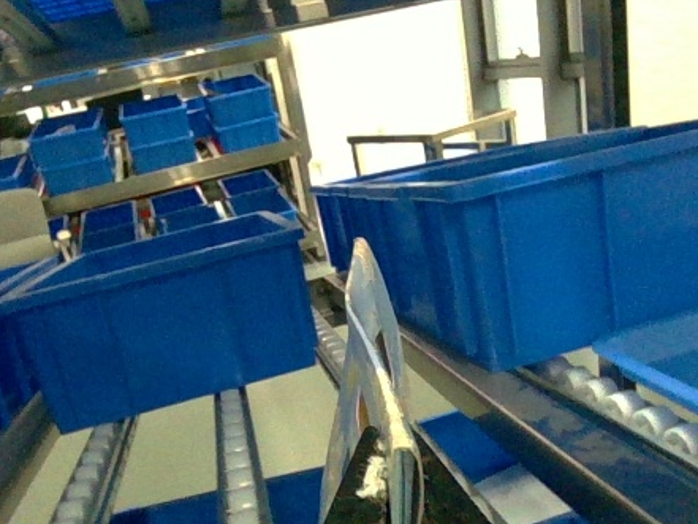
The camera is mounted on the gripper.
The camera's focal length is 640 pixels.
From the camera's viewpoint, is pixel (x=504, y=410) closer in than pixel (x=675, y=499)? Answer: nope
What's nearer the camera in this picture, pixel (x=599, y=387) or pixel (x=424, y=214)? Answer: Pixel (x=599, y=387) is in front.
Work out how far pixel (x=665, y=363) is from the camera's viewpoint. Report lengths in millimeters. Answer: 543 mm or so.
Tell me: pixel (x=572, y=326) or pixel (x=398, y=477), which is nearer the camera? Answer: Pixel (x=398, y=477) is nearer the lens.
